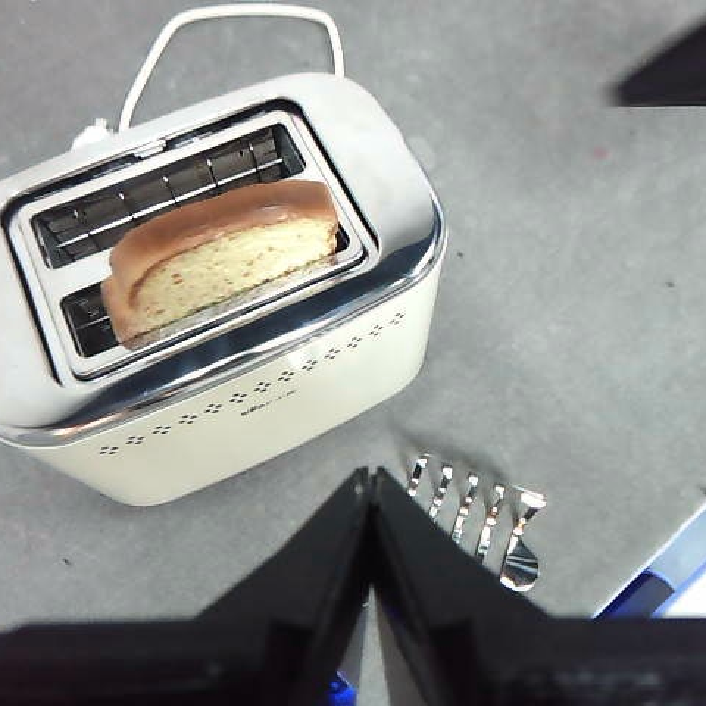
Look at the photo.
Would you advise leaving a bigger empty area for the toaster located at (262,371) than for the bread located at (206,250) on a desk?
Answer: yes
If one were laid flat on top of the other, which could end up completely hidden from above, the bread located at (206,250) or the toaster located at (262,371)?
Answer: the bread
